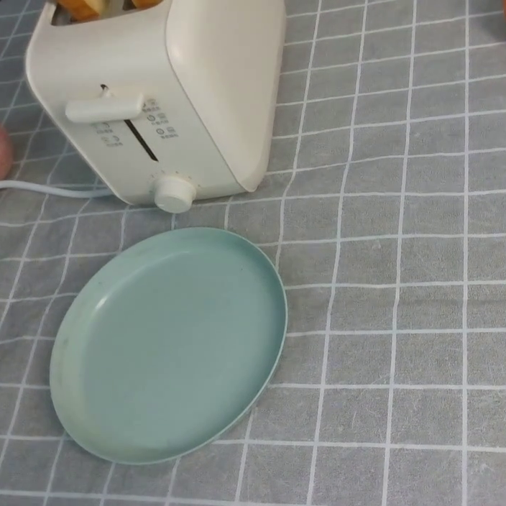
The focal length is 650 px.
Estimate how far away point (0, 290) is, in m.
0.579
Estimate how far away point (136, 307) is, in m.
0.531
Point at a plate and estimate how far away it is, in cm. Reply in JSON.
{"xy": [169, 346], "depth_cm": 50.5}
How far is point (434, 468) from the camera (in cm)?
41.1
